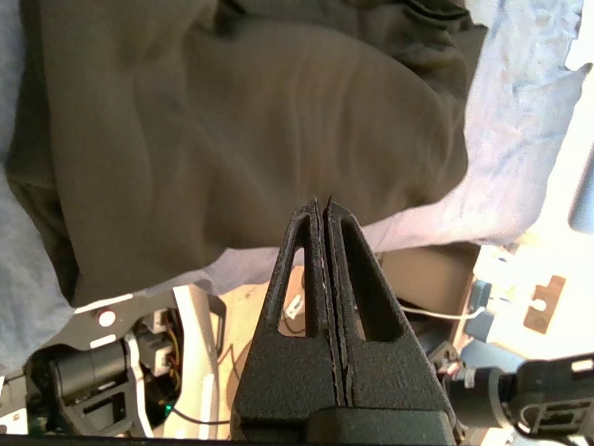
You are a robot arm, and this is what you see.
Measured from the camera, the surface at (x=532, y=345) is 1661 mm away.
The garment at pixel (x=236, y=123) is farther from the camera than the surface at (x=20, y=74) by 47 mm.
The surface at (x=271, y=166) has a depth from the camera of 278 mm.
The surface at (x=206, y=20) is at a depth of 214 mm.
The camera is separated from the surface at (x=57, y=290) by 240 mm.
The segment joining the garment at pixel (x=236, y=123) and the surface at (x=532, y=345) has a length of 1820 mm.
